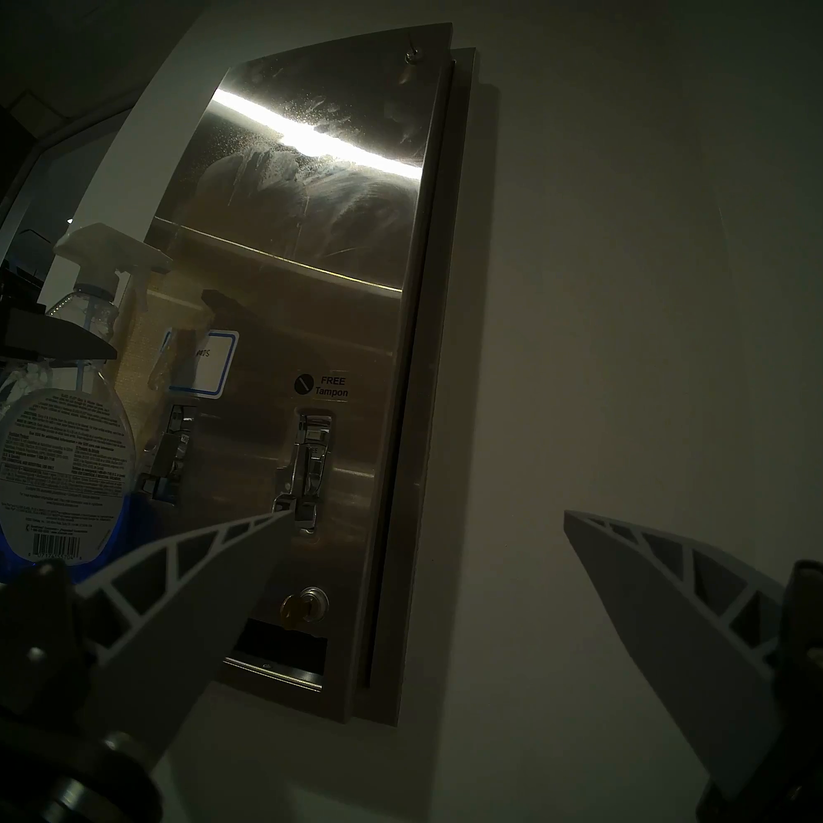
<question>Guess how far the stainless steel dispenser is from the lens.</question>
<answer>34.8 cm</answer>
